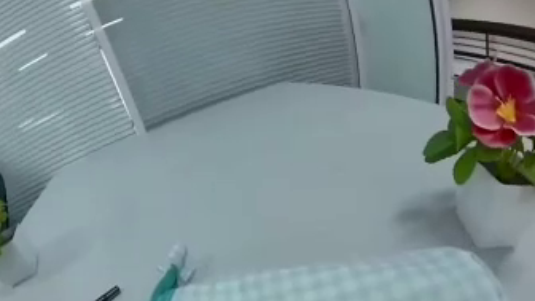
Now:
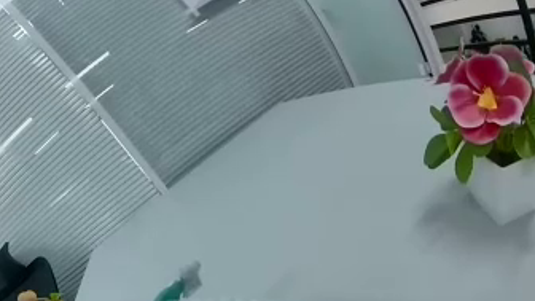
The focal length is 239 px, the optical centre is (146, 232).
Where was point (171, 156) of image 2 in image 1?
[160, 101]
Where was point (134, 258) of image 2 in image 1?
[94, 193]
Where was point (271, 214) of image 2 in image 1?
[246, 175]
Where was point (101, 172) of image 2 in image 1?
[83, 101]
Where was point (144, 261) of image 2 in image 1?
[102, 197]
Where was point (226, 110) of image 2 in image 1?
[231, 76]
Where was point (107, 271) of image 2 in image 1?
[63, 201]
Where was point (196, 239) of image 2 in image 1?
[162, 184]
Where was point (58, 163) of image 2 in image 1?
[40, 80]
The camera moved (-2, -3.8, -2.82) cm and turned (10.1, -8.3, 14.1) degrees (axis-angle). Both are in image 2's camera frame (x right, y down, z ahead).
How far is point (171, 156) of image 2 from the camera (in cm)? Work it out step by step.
Match in image 1: (160, 101)
Lens distortion: too large to triangulate
Estimated depth ~ 91.8 cm
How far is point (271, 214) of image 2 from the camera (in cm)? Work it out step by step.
Match in image 1: (246, 175)
Lens distortion: too large to triangulate
Estimated depth ~ 35.9 cm
